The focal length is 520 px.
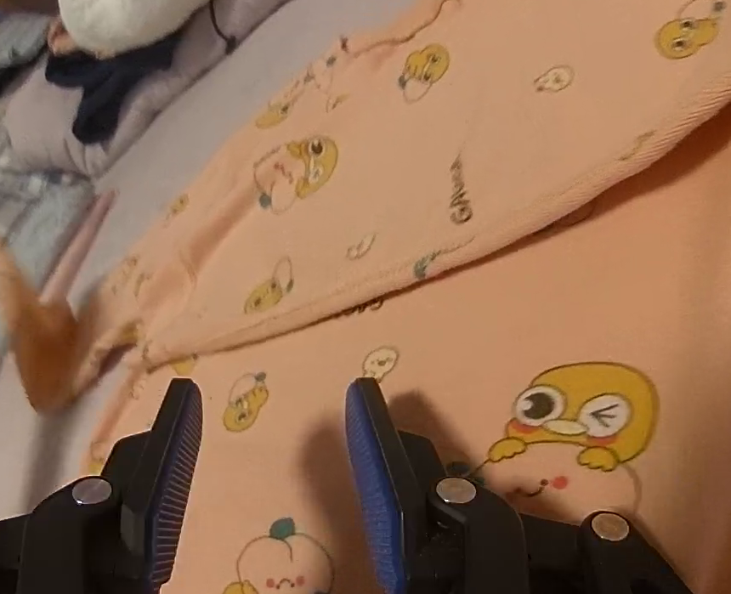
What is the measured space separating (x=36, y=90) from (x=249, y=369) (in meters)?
0.922

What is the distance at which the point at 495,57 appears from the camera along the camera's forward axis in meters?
0.171

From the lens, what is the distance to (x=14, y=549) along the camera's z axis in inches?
2.61

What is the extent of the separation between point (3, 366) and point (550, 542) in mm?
841

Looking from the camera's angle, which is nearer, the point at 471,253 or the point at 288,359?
the point at 471,253

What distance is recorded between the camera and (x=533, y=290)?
0.120 meters

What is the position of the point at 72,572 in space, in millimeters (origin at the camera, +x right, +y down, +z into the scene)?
(-40, 42, 60)

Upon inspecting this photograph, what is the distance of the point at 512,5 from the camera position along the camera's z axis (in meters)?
0.178

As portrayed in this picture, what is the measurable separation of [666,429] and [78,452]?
1.024ft

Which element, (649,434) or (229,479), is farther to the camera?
(229,479)

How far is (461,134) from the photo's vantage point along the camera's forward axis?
16.4 centimetres

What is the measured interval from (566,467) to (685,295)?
0.041 metres

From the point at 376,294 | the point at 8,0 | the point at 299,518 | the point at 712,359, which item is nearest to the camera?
the point at 712,359

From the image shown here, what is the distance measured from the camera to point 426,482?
0.307 feet

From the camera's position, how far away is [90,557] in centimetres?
6.8

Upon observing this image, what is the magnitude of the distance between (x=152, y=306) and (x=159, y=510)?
0.219 metres

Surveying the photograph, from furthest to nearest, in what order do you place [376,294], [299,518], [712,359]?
[376,294] → [299,518] → [712,359]

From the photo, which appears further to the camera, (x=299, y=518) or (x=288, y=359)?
(x=288, y=359)

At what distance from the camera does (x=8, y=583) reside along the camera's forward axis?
0.063m

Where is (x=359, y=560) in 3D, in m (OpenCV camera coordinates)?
(0.001, 0.064, 0.116)

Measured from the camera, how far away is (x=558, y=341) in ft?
0.357

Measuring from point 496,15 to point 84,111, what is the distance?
2.295 feet

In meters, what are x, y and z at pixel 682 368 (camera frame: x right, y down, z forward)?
(0.061, 0.014, 0.086)
